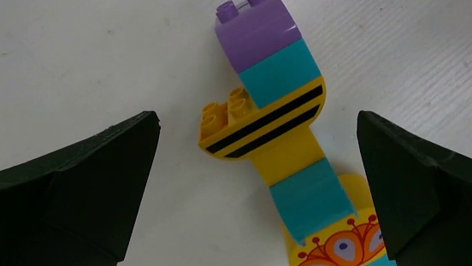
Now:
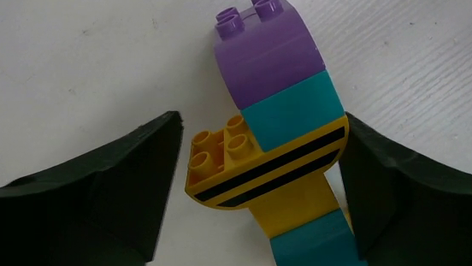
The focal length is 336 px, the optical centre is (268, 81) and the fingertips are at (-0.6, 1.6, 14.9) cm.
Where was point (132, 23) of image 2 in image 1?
[148, 22]
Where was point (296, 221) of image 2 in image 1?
[290, 169]
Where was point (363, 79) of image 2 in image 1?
[344, 58]
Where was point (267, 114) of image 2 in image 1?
[259, 76]
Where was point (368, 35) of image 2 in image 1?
[345, 20]
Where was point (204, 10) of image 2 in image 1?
[207, 7]
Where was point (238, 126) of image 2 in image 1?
[238, 94]
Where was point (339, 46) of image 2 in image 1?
[321, 31]
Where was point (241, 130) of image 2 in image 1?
[241, 97]
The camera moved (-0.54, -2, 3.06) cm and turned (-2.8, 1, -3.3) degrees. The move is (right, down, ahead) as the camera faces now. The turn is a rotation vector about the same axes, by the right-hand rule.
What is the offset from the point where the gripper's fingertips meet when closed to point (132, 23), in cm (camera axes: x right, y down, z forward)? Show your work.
Match in image 1: (148, 22)
Lens distortion: small
Corrected for the turn = (148, 22) rotated by (2.8, -1, 3.3) degrees = (144, -3)
Parallax in y = -3 - 23 = -26 px
Pixels from centre = -3 - 81 = -84 px
Depth = (focal length * move down - pixels from centre * move ahead) / parallax = (336 * (-2) - (-84) * 3.06) / (-26) = (-672 - (-257.04)) / (-26) = -414.96 / (-26) = 16.0 cm
Right of the camera = (x - centre x) * depth / focal length = (132 - 268) * 16.0 / 336 = -6.5 cm
Down from the camera = (y - centre y) * depth / focal length = (23 - 81) * 16.0 / 336 = -2.8 cm
Offset = (right, down, depth) - fingertips = (-6.5, -2.8, 16.0) - (-0.6, 1.6, 14.9) = (-5.9, -4.4, 1.1) cm
Between the fingers? no
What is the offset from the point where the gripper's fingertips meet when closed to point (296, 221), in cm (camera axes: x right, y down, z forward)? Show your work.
Match in image 1: (290, 169)
Lens distortion: small
Corrected for the turn = (290, 169) rotated by (2.8, -1, 3.3) degrees = (279, 153)
Parallax in y = 153 - 221 = -68 px
Pixels from centre = 153 - 81 = 72 px
Depth = (focal length * move down - pixels from centre * move ahead) / parallax = (336 * (-2) - 72 * 3.06) / (-68) = (-672 - 220.32) / (-68) = -892.32 / (-68) = 13.1 cm
Right of the camera = (x - centre x) * depth / focal length = (296 - 268) * 13.1 / 336 = 1.1 cm
Down from the camera = (y - centre y) * depth / focal length = (221 - 81) * 13.1 / 336 = 5.5 cm
Offset = (right, down, depth) - fingertips = (1.1, 5.5, 13.1) - (-0.6, 1.6, 14.9) = (1.7, 3.9, -1.8) cm
Between the fingers? maybe
